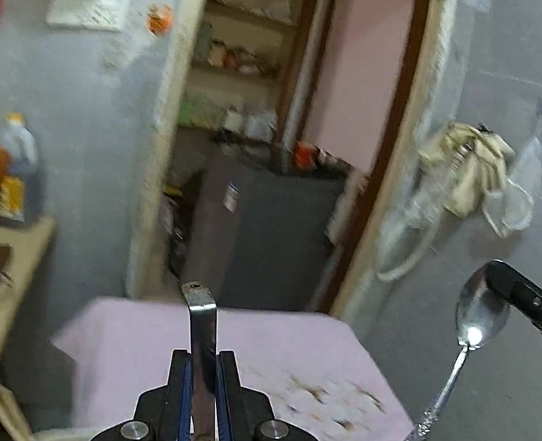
From this vantage point, how far off is the spoon near (x=474, y=319) in m?
0.20
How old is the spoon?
Can't tell from the photo.
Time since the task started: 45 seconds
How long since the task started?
45 seconds
Work out how far the spot at (x=308, y=309) is from the camera's viewpoint. In m, please.
1.63
camera-to-spot at (x=267, y=10) minus camera-to-spot at (x=435, y=27) in m?
0.98
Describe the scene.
A black gripper holds a thin, shiny metal object upright in front of a cloth-covered surface. A metal spoon is at the right, and cloths hang on the grey wall behind it. Through a doorway there are a large dark appliance and cluttered shelves.
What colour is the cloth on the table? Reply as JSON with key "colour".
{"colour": "pink"}
is the pink tablecloth near (x=294, y=365) further away than 1.3m from cam
Return a boolean.
false
